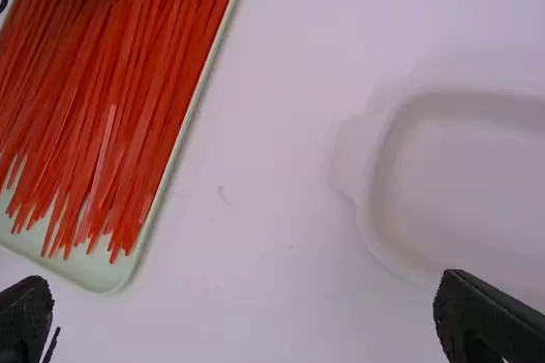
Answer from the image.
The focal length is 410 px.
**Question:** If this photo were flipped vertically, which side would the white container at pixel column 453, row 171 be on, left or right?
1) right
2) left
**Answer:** 1

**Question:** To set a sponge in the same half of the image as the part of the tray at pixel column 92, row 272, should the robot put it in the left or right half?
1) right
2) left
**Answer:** 2

